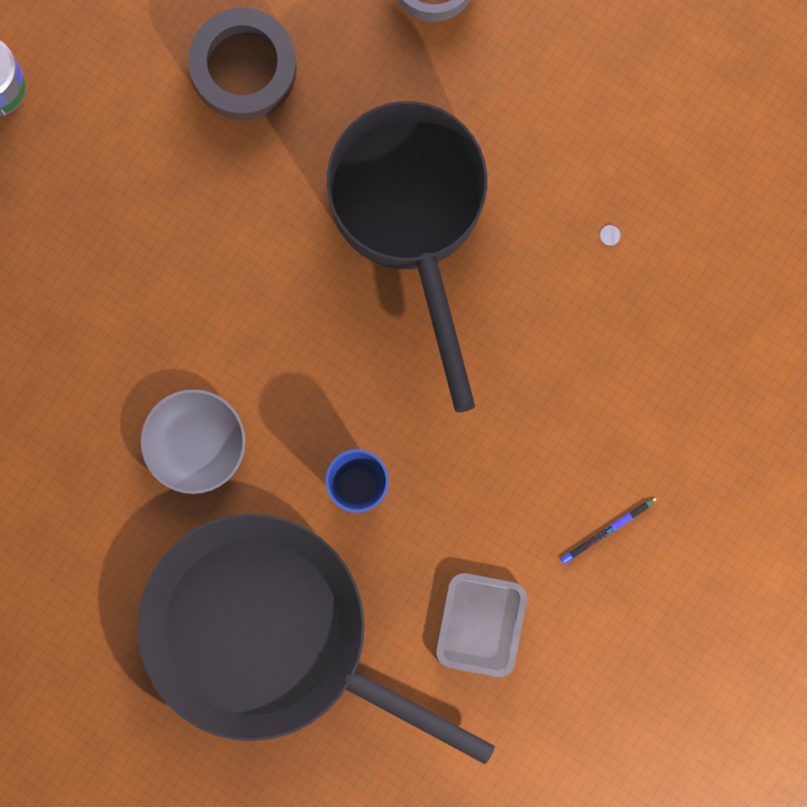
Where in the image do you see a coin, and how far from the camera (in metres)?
[610, 235], 3.491 metres

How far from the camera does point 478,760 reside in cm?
338.0

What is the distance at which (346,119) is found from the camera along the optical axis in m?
3.501

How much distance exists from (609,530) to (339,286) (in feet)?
1.286

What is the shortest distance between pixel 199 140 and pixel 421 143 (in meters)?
0.240

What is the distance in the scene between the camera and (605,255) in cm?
349.2

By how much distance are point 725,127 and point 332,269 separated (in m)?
0.454

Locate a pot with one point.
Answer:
(411, 204)

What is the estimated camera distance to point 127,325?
3479 millimetres

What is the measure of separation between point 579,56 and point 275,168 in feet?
1.154

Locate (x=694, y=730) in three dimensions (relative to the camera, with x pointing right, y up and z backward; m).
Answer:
(0.311, -0.350, -3.451)

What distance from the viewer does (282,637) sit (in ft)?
11.318

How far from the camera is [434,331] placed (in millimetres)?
3382

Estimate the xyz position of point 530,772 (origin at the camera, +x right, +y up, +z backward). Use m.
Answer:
(0.136, -0.394, -3.445)

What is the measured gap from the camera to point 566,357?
3482mm

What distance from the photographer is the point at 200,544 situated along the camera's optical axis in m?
3.438
